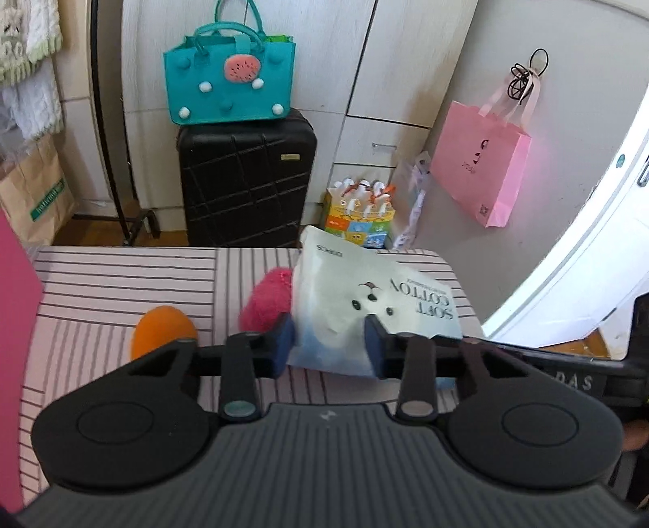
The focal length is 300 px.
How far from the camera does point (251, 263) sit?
240 millimetres

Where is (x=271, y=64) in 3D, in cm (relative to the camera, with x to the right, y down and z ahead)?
(-12.2, -41.8, 58.0)

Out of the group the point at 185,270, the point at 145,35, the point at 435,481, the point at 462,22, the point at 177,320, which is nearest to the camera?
the point at 435,481

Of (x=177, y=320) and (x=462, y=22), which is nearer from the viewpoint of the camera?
(x=177, y=320)

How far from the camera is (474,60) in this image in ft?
2.501

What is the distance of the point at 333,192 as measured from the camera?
1.094m

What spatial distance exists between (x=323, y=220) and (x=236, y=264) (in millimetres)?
929

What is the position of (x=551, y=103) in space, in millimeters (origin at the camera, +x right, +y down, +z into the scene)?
(543, -355, 513)

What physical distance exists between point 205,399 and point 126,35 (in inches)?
34.96

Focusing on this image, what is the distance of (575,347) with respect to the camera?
1071mm

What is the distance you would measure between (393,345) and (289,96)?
69.2cm

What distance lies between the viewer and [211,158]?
66.3 centimetres

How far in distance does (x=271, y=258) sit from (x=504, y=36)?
94.2 centimetres

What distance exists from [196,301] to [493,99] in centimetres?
83.6

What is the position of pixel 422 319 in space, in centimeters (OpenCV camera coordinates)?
(6.4, 4.5, 19.2)

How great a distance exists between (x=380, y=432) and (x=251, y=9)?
87.9cm

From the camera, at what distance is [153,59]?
606mm

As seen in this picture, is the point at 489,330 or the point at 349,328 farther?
the point at 489,330

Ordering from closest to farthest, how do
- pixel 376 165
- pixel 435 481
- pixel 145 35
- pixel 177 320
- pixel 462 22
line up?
pixel 435 481
pixel 177 320
pixel 145 35
pixel 462 22
pixel 376 165

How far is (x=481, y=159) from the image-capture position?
2.292 ft

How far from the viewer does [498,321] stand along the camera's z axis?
0.772 m

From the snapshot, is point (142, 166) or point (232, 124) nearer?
point (232, 124)

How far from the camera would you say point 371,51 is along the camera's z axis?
0.756 m
